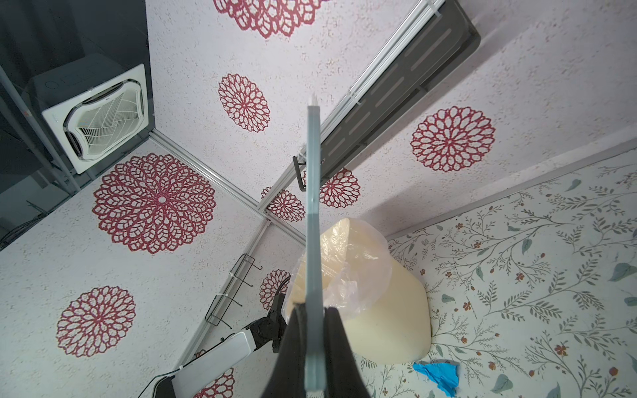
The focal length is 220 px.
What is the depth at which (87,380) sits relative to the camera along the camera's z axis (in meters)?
0.598

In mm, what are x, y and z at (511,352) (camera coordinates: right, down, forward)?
(316, 239, 359)

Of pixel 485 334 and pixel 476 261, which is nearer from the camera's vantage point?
pixel 485 334

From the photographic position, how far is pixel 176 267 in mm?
792

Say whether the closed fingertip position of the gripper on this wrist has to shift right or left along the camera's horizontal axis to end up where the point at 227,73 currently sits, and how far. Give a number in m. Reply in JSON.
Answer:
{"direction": "left", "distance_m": 0.242}

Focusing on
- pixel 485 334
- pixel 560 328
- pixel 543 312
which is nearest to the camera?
pixel 560 328

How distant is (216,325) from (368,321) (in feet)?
2.023

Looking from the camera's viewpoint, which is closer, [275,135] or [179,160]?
[275,135]

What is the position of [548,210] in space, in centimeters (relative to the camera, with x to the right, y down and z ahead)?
(44.8, 2.9, 42.9)

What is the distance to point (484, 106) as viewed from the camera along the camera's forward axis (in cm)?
45.8

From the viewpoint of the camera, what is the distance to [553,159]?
1.558ft

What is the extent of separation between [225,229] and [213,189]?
6.94 inches

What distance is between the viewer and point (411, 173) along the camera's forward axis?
2.066 ft

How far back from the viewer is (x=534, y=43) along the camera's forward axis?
37.2 cm

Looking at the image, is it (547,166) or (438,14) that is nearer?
(438,14)

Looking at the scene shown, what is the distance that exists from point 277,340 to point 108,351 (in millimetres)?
499

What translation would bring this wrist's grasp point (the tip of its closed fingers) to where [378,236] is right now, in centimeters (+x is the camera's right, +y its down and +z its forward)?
(13.2, 3.4, 37.4)

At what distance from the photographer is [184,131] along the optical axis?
852 mm

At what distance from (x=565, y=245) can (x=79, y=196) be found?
1.255 metres

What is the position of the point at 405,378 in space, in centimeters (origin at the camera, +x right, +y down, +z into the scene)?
(19.0, 36.9, 47.3)

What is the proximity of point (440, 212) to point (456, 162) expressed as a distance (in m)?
0.180

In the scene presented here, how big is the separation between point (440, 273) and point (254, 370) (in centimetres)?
71.3

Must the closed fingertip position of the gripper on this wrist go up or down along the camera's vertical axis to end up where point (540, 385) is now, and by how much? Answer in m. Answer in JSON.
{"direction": "down", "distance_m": 0.203}

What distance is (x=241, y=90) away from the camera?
0.631m

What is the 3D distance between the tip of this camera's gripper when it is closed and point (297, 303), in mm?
475

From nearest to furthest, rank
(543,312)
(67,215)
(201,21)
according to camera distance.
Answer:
(543,312), (201,21), (67,215)

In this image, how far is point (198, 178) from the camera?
951mm
